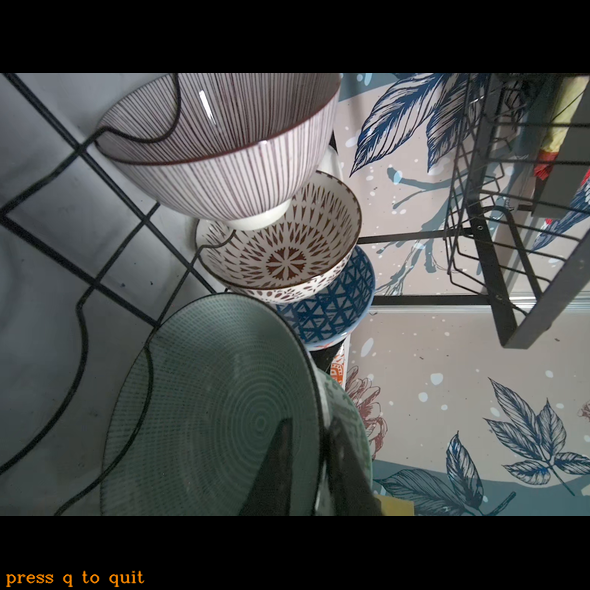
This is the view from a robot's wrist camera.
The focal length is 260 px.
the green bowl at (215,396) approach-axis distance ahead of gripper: 0.033 meters
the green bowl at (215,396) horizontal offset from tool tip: left 0.048 meters
